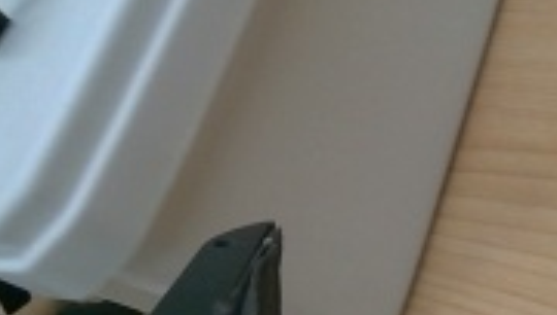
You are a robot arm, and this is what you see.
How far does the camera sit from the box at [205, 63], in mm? 178 mm
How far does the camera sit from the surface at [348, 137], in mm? 223 mm
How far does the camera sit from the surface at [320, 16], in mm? 213 mm
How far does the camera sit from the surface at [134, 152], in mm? 167 mm
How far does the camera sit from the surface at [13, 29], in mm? 224 mm
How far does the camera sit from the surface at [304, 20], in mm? 208 mm
